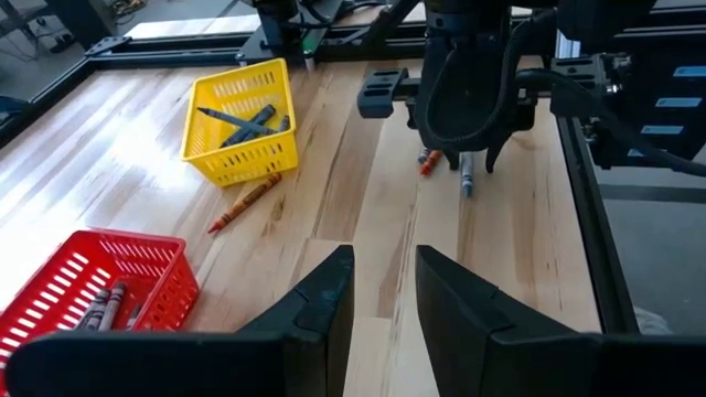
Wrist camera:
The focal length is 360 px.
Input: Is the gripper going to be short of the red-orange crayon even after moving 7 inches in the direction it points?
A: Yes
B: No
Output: A
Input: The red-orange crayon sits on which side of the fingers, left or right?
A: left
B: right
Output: A
